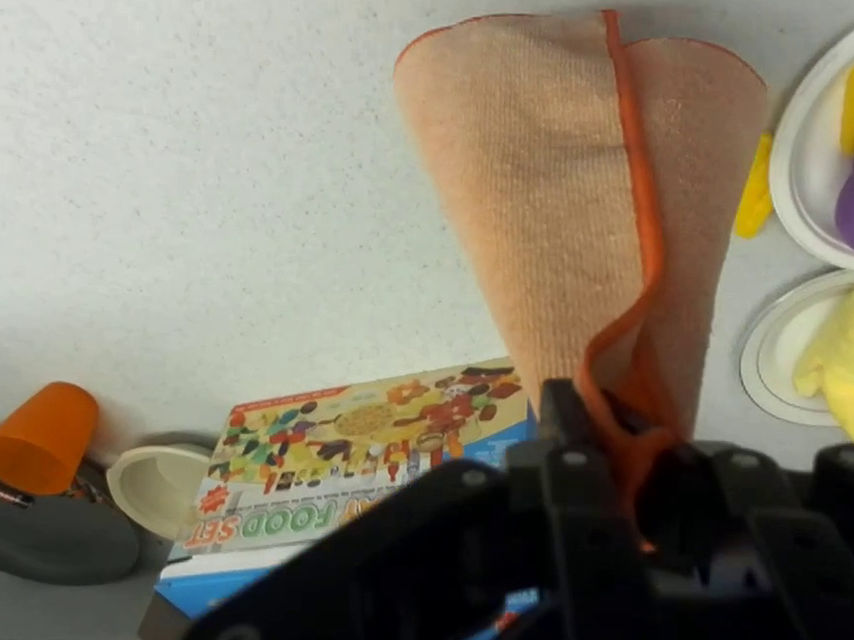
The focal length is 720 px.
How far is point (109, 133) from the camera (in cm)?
49.7
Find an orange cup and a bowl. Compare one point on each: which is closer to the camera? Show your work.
Orange cup: pixel (42, 439), depth: about 60.6 cm
Bowl: pixel (158, 486), depth: about 72.5 cm
Compare the depths: 60.6 < 72.5
Closer to the camera: orange cup
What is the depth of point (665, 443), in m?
0.133
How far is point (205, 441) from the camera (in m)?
0.706
